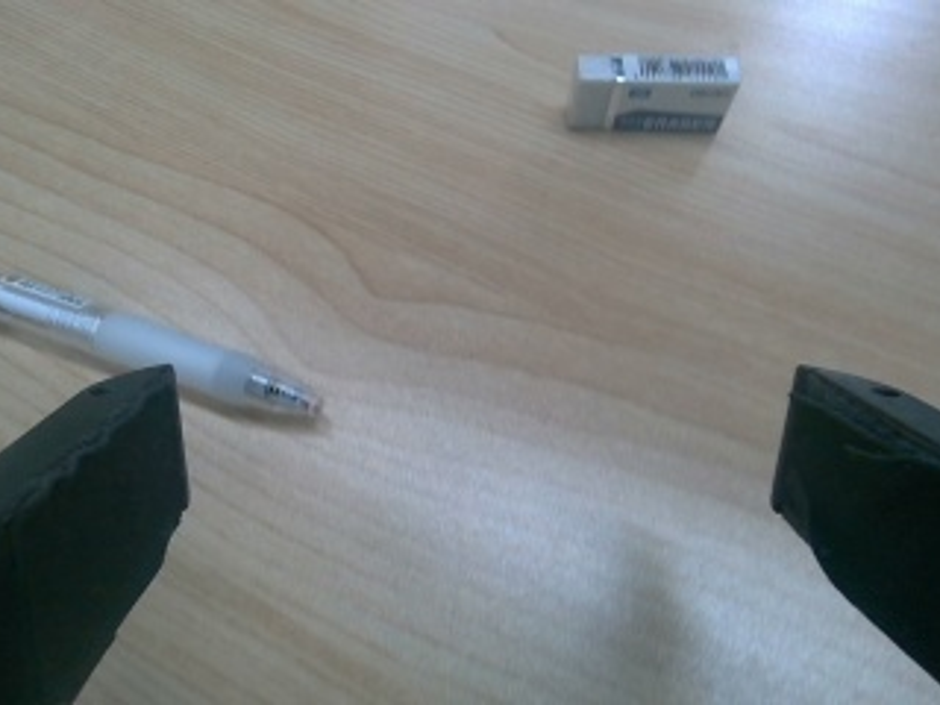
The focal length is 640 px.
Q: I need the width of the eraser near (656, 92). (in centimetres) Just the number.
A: 1.9
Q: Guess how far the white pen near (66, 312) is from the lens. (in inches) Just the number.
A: 5.9
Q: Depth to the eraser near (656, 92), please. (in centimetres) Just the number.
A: 17.3
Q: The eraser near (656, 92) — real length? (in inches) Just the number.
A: 1.7
